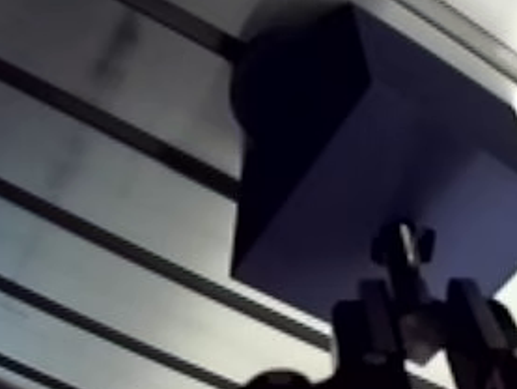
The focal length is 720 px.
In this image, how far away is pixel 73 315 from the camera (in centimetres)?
32.6

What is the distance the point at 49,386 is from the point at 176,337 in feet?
0.269

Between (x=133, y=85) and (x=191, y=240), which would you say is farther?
(x=191, y=240)

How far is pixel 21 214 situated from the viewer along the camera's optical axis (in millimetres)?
291

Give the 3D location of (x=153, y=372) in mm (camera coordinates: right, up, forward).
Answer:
(-51, -86, 339)

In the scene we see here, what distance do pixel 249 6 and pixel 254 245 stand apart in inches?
3.43

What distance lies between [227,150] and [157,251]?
0.185ft

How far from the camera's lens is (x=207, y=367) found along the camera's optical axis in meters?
0.335

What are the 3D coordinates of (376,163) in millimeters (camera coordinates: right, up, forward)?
(31, 8, 189)

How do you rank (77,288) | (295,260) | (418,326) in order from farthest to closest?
(77,288) > (295,260) > (418,326)

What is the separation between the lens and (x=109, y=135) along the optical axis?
10.67 inches

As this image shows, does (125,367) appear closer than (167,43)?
No

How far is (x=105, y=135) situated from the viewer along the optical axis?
270 mm

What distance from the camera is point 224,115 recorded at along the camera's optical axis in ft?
0.865

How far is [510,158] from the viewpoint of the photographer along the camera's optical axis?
194 millimetres

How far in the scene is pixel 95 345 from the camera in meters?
0.330
